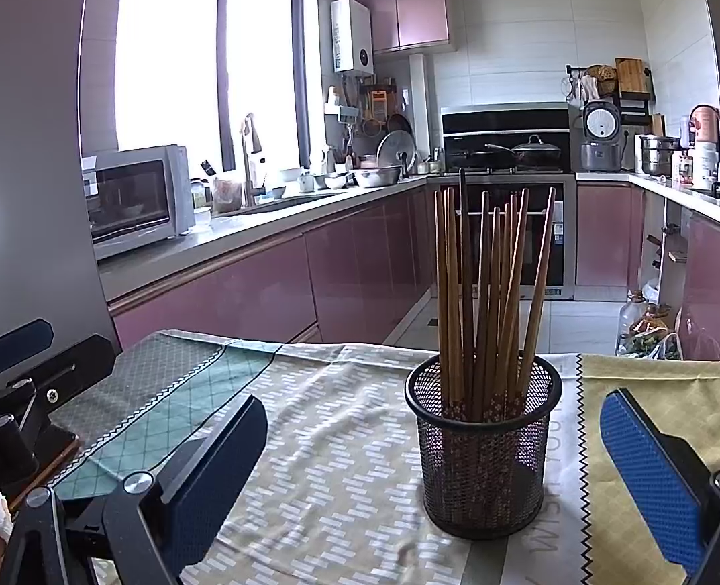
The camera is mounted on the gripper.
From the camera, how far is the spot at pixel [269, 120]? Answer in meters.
2.194
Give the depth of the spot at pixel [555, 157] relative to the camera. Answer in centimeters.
223.7
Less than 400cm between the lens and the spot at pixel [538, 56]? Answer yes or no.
yes
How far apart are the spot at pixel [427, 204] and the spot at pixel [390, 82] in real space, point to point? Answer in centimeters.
108.7
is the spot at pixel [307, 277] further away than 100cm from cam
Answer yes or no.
yes
